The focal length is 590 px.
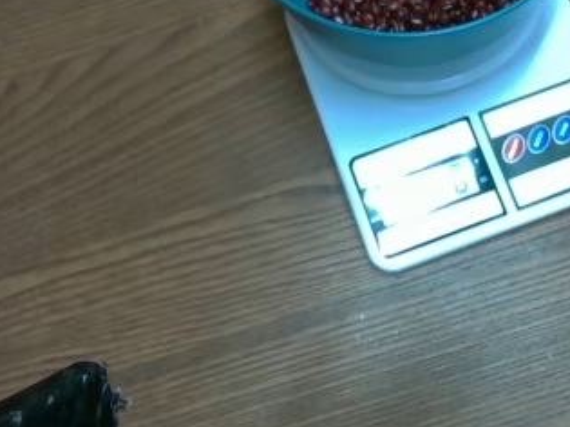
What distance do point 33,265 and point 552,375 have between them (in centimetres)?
28.6

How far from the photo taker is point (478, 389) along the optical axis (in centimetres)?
28.4

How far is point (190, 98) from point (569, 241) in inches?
9.11

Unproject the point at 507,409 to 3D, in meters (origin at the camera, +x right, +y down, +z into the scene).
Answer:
(0.109, 0.097, 0.278)

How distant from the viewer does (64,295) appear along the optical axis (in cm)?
35.1

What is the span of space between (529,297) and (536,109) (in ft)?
0.324

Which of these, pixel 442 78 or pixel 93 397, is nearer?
pixel 93 397

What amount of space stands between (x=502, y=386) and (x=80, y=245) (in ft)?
0.791

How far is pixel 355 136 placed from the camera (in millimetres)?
308

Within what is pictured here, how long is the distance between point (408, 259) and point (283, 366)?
85 mm

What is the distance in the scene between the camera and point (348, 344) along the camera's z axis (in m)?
0.306

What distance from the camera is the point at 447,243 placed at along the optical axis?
0.953 feet

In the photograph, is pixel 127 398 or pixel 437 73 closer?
pixel 437 73

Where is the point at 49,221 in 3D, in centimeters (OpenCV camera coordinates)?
(-13.0, 0.4, 36.4)

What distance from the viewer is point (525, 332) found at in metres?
0.284

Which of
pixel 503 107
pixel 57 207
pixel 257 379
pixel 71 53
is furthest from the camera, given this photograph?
pixel 71 53

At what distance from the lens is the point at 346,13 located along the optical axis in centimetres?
29.7

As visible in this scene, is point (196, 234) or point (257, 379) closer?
point (257, 379)

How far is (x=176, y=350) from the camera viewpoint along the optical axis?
32.8cm

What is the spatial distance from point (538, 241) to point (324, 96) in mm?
138

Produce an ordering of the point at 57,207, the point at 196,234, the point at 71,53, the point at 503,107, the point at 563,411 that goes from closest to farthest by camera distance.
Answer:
the point at 563,411
the point at 503,107
the point at 196,234
the point at 57,207
the point at 71,53

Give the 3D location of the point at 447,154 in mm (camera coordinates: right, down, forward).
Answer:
(85, -30, 296)

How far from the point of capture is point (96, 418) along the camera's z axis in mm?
100
